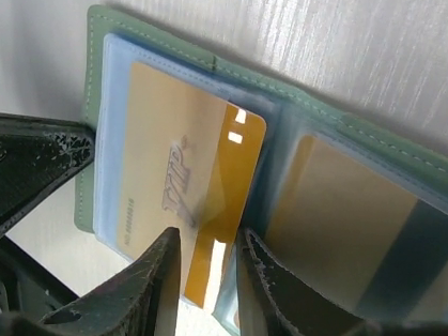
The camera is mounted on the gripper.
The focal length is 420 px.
1. To push the wallet toward the yellow card @ 191,144, should I put my hand on the left or right side of the wallet, as seen from the camera?
right
2. Turning the photo 90 degrees so its left edge becomes the bottom, would the wallet be above or below the gripper?
above
